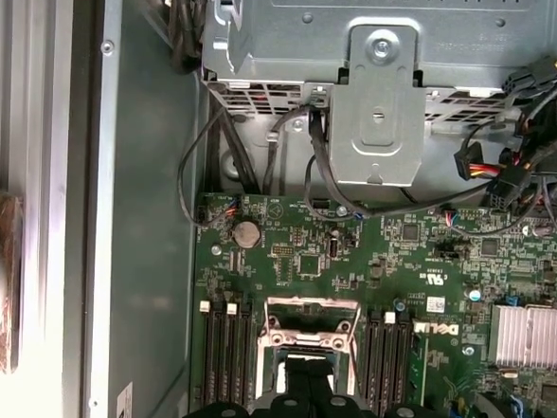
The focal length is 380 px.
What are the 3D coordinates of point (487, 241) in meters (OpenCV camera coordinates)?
(0.155, 0.024, 0.278)

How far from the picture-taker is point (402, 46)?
198 mm

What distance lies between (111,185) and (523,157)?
0.20m

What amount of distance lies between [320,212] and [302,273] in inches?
1.91

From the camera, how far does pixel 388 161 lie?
0.20 m

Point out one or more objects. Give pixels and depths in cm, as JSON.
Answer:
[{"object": "cpu cover", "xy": [301, 338], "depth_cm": 28.1}, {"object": "metal drive cage", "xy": [377, 120], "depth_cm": 20.1}]

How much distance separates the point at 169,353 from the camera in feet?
0.82

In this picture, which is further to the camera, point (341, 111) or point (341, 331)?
point (341, 331)

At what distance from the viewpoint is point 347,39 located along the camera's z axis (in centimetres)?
20.1

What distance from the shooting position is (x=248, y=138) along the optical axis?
1.002 feet

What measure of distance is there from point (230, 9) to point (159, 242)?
0.14 metres

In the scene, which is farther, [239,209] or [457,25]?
[239,209]

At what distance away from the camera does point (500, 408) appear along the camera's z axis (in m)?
0.24

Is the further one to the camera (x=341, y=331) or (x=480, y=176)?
(x=341, y=331)

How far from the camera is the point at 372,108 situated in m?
0.20

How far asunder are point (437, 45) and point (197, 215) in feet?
0.64

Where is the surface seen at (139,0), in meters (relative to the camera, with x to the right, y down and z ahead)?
(-0.066, -0.099, 0.176)

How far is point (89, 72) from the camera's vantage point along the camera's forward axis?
0.456 ft
